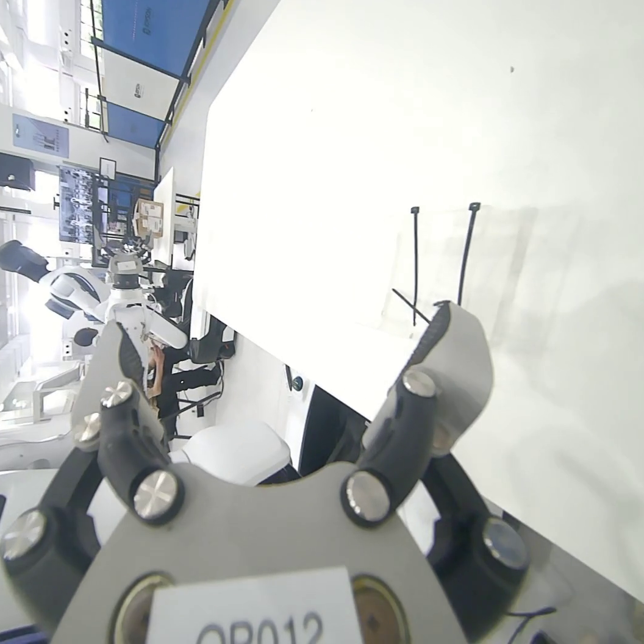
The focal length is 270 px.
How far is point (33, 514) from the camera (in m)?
0.064
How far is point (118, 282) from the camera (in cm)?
69.2
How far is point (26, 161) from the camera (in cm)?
389.5
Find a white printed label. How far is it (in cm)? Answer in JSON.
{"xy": [308, 607], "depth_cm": 4.3}
